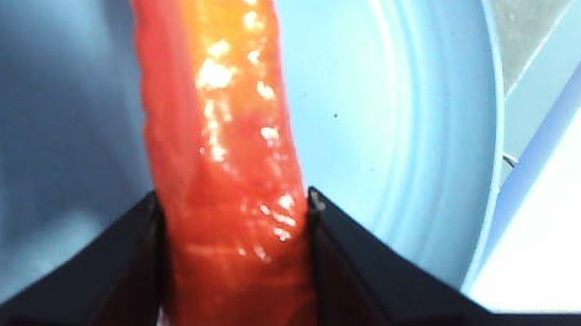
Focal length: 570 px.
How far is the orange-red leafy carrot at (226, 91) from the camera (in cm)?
12.0
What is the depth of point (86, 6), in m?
0.17
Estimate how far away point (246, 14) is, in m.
0.12
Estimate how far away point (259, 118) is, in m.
0.11
